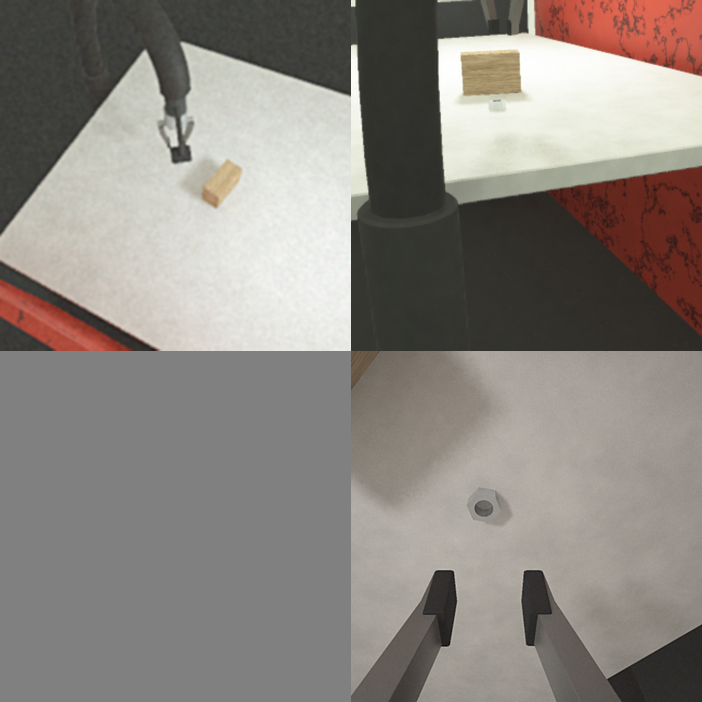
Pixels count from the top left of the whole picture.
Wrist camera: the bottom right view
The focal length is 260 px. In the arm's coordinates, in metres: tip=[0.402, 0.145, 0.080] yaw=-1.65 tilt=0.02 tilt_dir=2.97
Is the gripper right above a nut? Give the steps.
Nut: at (480, 512)
Going straight down, the gripper lands at: (492, 483)
Offset right in the image ≈ -0.010 m
Offset up in the image ≈ -0.024 m
Image right, in the arm's axes = (cos(yaw), sin(yaw)) = (cos(-1.65), sin(-1.65)) = (-0.079, -0.997)
Image up, in the arm's axes = (-sin(yaw), cos(yaw)) = (0.997, -0.079)
Move = offset right * image right + offset up * image up = -0.010 * (-0.079, -0.997) + (-0.024) * (0.997, -0.079) = (-0.023, 0.012) m
New position = tip + move = (0.402, 0.145) + (-0.023, 0.012) = (0.379, 0.157) m
Length of the move = sqrt((-0.023)^2 + 0.012^2) = 0.026 m
Lined up (within 0.02 m)? 0.026 >= 0.02, so no
